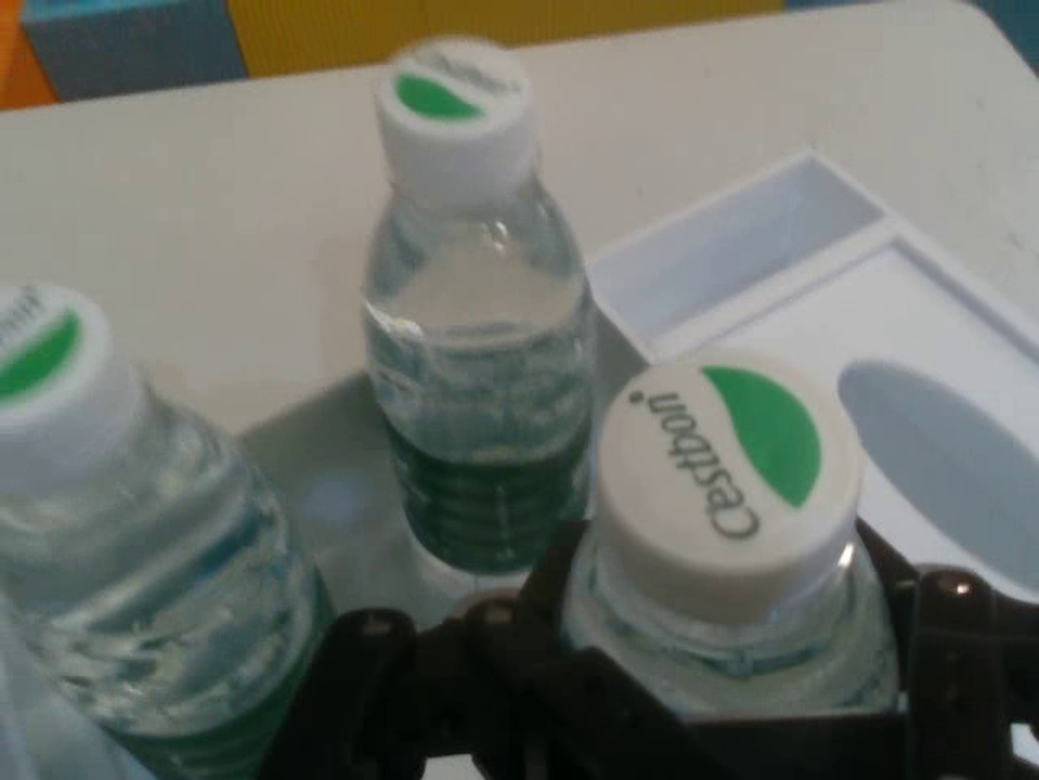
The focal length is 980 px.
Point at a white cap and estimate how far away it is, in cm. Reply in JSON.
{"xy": [73, 397], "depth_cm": 16.4}
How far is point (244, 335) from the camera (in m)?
0.429
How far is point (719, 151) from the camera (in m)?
0.489
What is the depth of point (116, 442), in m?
0.173
